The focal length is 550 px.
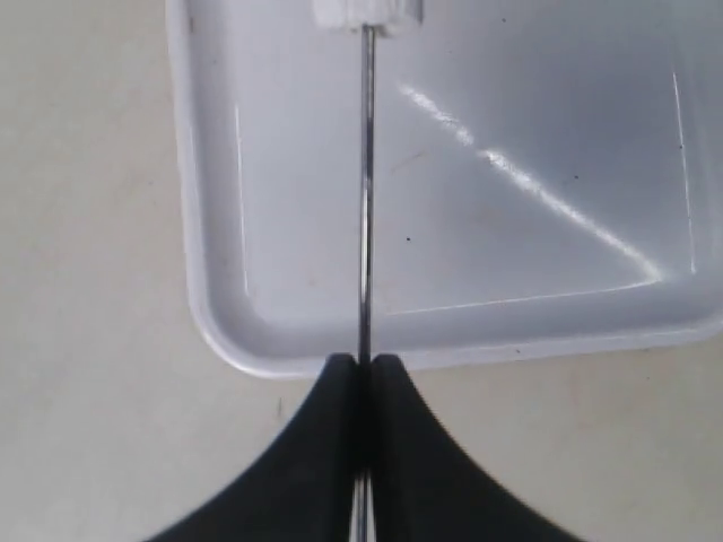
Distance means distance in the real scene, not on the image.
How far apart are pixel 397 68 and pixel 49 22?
0.126 meters

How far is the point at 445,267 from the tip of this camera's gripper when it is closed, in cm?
8.5

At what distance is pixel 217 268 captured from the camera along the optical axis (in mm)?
190

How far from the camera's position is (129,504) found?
0.187 m

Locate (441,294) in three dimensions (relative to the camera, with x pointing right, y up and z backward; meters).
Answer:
(0.029, -0.017, -0.195)

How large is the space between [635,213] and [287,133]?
0.419 feet

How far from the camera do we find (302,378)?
19.1 cm

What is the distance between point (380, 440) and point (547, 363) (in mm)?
128

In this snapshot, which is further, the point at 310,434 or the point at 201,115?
the point at 201,115

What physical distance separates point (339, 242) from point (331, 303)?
0.022 m

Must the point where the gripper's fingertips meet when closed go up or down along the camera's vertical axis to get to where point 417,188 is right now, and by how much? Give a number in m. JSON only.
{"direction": "up", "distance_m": 0.053}

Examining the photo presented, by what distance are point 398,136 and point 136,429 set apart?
5.34 inches

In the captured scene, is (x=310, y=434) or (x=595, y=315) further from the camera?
(x=595, y=315)

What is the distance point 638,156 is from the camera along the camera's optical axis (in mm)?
203

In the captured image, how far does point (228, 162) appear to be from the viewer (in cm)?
19.7

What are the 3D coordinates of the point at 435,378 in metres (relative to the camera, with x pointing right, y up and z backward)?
(0.026, -0.046, -0.194)

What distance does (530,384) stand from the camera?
195mm

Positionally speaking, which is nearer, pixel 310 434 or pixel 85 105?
pixel 310 434

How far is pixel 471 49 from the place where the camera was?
0.204 meters

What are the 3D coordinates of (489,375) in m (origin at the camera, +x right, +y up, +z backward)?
(0.045, -0.045, -0.195)

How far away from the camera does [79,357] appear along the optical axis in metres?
0.191

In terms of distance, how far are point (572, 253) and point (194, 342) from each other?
0.136m

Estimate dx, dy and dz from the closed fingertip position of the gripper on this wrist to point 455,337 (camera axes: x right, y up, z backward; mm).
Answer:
(31, 1, -70)

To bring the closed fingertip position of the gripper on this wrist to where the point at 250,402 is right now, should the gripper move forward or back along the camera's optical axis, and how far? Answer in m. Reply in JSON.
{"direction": "forward", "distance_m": 0.072}

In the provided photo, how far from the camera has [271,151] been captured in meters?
0.198
